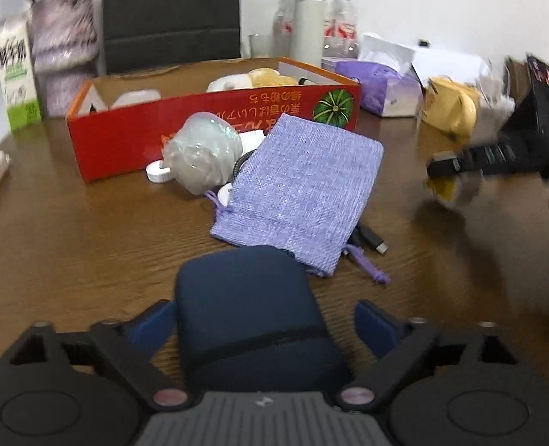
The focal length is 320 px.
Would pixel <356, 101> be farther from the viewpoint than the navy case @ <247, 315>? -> Yes
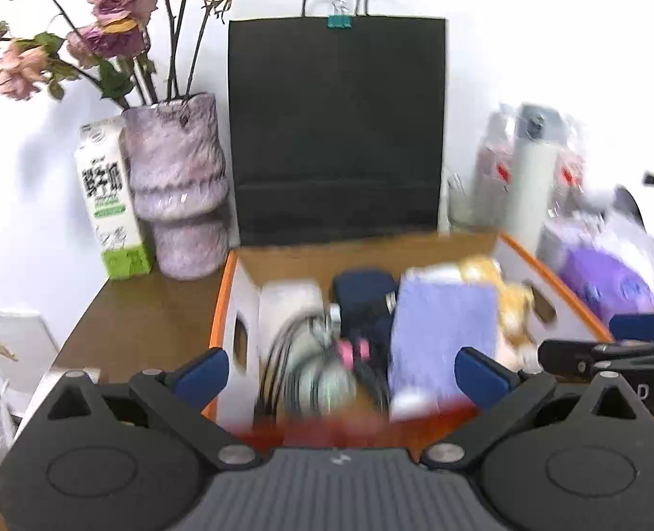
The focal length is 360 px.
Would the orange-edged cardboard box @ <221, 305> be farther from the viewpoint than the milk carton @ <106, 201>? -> No
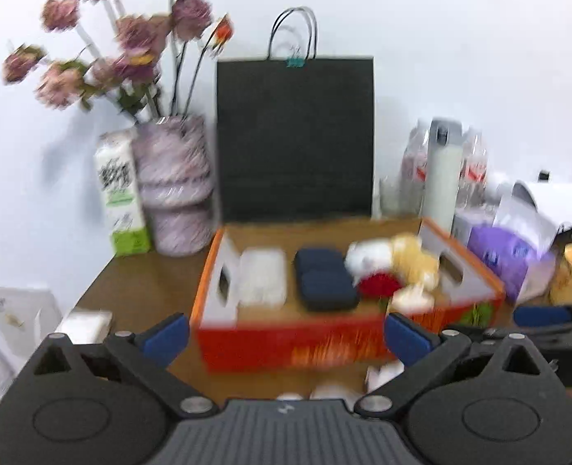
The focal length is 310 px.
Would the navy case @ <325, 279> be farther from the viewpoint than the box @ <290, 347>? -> Yes
